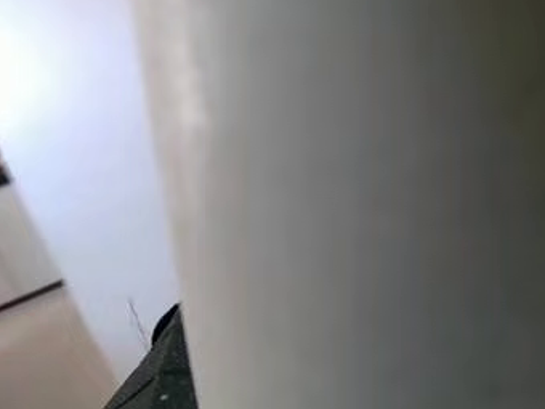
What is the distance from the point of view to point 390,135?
42 millimetres

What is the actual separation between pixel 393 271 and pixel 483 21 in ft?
0.06

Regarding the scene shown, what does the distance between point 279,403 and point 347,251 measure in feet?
0.06

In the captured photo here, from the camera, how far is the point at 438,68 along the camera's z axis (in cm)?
3.9

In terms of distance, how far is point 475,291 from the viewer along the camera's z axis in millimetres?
46

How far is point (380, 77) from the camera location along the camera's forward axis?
41mm

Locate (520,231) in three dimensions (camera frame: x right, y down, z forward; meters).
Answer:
(0.017, 0.002, 0.043)

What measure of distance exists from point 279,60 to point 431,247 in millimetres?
17

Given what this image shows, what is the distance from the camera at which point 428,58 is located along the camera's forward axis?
1.55 inches

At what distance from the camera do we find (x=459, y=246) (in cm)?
4.4

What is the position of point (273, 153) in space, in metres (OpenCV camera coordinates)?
(0.000, -0.004, 0.046)

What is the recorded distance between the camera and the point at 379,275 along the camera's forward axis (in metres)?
0.05

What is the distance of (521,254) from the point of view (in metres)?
0.04

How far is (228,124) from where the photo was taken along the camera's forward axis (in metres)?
0.05

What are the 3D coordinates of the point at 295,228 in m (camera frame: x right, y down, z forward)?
(0.002, 0.002, 0.048)
